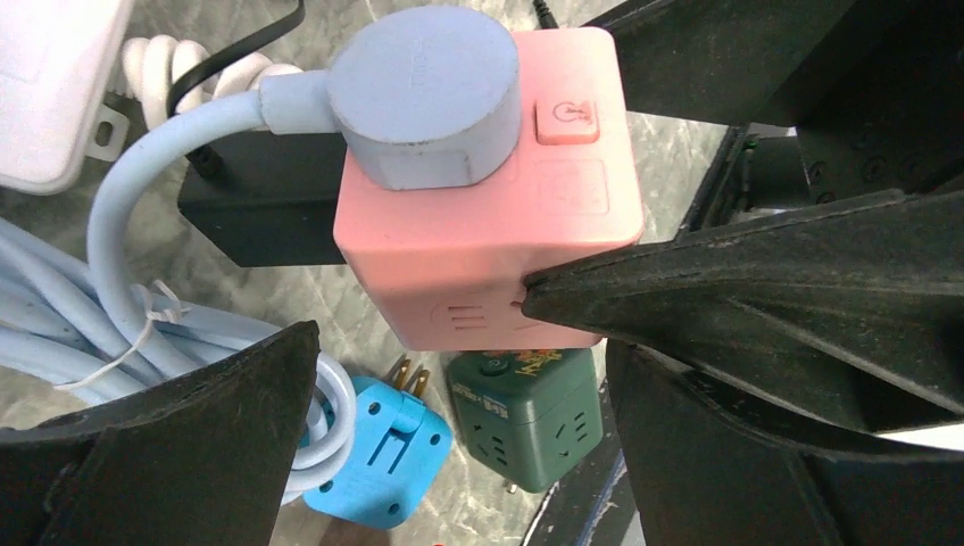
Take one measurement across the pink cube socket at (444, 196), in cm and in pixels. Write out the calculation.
True size ≈ 5.7 cm
Endpoints: (338, 204), (637, 183)
Size in pixels = √((637 - 338)² + (204 - 183)²) = 300 px
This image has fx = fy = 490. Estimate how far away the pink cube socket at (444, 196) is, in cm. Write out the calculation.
Distance from the camera = focal length × true size / size in pixels = 490 × 5.7 / 300 = 9.3 cm
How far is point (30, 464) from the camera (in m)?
0.054
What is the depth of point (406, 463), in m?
0.224
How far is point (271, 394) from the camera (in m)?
0.116
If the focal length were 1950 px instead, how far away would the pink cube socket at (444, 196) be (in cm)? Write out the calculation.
Distance from the camera = focal length × true size / size in pixels = 1950 × 5.7 / 300 = 37.0 cm
